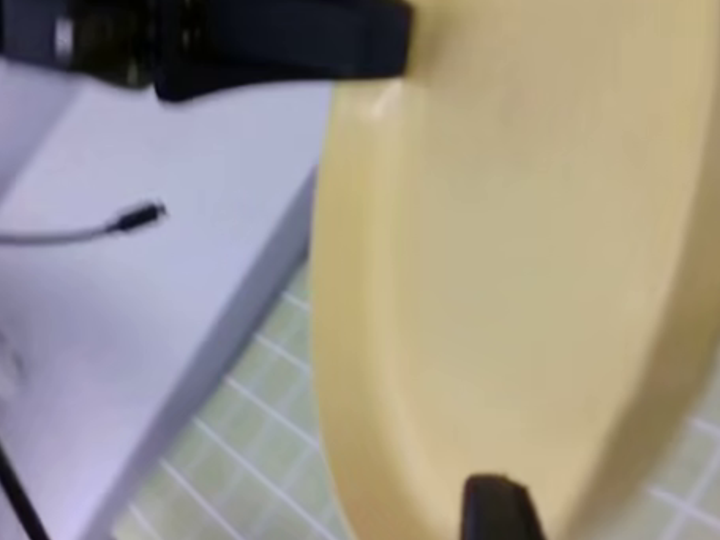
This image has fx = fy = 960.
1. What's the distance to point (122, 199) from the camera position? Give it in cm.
about 107.4 cm
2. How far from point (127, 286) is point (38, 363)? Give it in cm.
about 12.5 cm
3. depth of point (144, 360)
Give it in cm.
about 86.9 cm
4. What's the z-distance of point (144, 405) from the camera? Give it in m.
about 0.831 m
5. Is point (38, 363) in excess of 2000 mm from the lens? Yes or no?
no
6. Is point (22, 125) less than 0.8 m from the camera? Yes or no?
no
